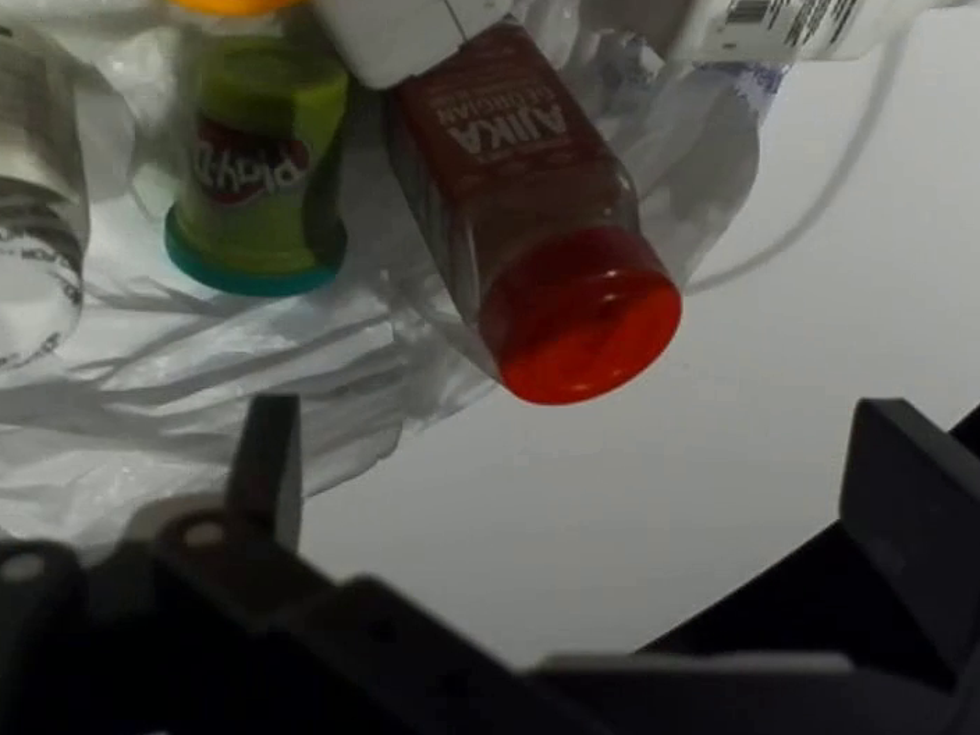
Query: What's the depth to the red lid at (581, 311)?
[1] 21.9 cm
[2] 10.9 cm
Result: 1
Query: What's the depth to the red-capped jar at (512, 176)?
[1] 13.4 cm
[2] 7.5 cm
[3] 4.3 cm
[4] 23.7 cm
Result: 4
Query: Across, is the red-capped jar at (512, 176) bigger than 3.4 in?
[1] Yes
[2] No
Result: 2
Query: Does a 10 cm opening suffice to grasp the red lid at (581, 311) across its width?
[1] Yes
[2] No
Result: 1
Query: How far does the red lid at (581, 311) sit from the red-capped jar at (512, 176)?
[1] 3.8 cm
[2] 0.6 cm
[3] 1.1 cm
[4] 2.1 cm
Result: 1
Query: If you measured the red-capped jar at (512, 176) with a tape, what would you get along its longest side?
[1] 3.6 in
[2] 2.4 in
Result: 1
